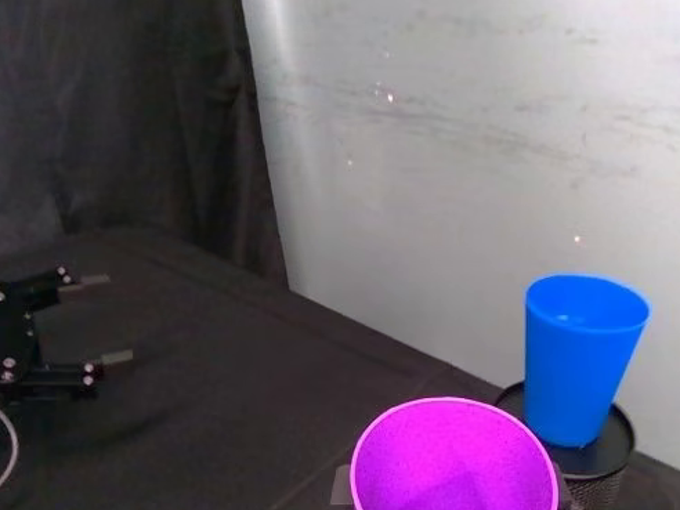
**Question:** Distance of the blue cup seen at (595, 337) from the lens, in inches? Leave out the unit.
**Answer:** 10.2

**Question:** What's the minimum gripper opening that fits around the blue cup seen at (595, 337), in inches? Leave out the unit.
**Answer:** 2.0

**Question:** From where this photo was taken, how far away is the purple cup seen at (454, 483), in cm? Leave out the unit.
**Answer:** 16.9

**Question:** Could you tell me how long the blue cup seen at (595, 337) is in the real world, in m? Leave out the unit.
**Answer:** 0.094

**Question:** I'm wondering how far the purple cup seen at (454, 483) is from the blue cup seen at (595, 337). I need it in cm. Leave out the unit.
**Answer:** 12.3

